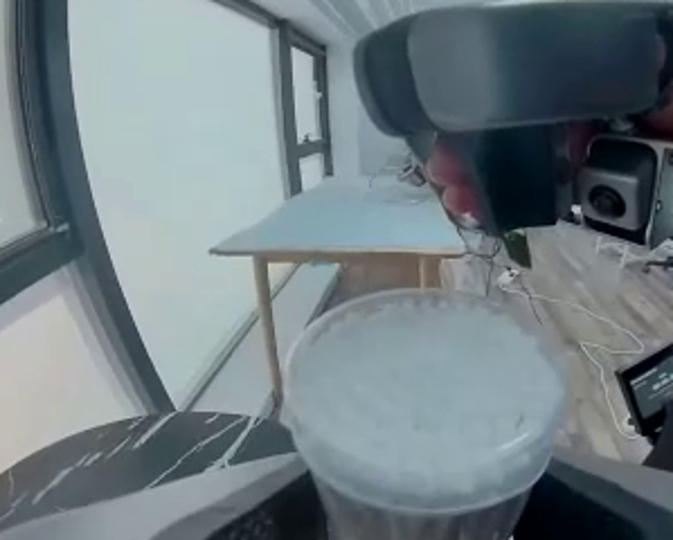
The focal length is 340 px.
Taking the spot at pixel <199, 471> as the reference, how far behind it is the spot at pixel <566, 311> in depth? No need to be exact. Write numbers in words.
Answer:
One hundred thirty-eight centimetres.
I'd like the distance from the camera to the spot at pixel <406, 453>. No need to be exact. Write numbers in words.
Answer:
Six centimetres.
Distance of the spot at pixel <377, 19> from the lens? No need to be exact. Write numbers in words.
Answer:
Two hundred seventy-one centimetres.
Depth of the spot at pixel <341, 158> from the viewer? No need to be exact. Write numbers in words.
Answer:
Three hundred twenty-seven centimetres.
